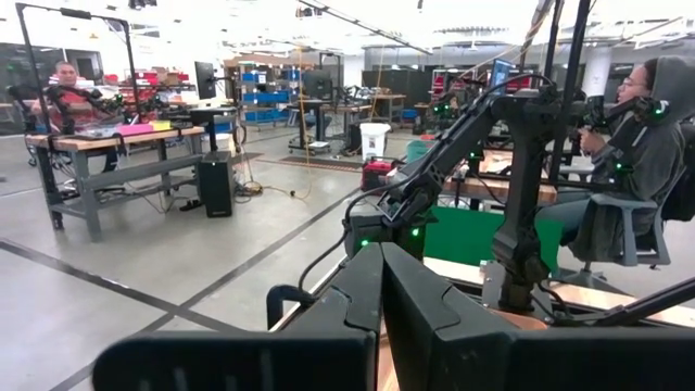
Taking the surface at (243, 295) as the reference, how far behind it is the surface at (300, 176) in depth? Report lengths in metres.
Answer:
2.82 metres
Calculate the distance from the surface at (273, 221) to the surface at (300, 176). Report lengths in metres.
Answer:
1.65 metres
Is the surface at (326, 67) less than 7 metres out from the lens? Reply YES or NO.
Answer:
YES
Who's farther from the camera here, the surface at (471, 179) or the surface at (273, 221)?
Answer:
The surface at (273, 221)
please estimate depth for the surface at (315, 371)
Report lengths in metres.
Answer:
0.04 metres
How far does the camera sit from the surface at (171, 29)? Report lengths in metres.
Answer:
4.83 metres
